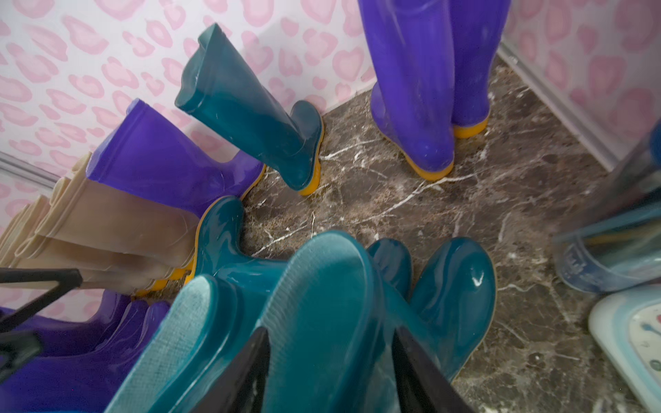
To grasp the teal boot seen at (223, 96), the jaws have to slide left.
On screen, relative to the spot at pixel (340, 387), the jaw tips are higher.
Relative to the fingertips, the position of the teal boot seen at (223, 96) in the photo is higher.
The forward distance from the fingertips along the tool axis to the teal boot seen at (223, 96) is 27.1 cm.
